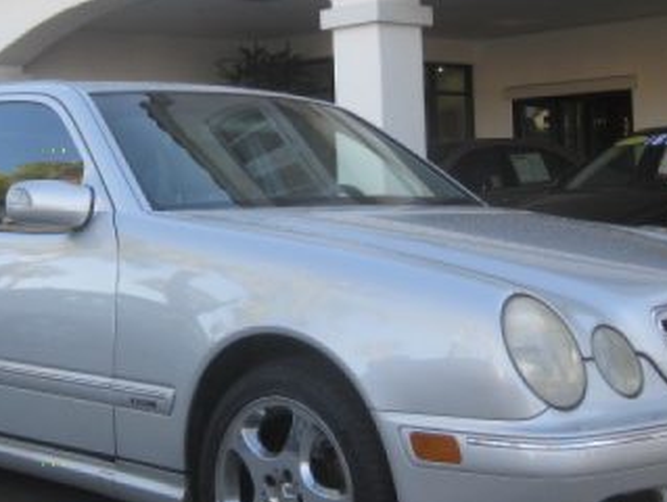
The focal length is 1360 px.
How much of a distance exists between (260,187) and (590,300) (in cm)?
143

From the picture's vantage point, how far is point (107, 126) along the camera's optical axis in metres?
4.68

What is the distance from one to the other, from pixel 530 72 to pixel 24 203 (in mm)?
14786

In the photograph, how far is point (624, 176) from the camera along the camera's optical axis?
10180 mm

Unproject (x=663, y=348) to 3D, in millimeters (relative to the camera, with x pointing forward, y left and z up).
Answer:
(3639, -874, -257)

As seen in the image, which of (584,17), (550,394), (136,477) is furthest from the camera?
(584,17)

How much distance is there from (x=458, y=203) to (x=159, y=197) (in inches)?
49.0

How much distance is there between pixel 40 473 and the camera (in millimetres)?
4577

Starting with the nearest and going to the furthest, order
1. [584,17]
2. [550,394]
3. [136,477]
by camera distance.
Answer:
[550,394], [136,477], [584,17]

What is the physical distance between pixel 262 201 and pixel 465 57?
48.6ft

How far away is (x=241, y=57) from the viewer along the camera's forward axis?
18389mm

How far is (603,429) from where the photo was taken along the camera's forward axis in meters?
3.41

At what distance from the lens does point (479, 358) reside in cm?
345

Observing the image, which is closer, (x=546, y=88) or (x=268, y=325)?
(x=268, y=325)

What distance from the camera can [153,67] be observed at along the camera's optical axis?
57.7ft

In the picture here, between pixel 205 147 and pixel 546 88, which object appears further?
pixel 546 88

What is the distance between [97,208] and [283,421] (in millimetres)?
1067

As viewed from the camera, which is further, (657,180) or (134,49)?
(134,49)

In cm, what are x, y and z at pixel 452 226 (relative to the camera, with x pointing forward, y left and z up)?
(431, -38, 8)

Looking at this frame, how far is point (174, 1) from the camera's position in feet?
48.6

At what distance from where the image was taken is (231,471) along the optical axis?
397 centimetres

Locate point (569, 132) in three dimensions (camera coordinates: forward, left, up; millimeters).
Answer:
(18741, -3234, 1619)

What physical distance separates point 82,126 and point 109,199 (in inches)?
15.2
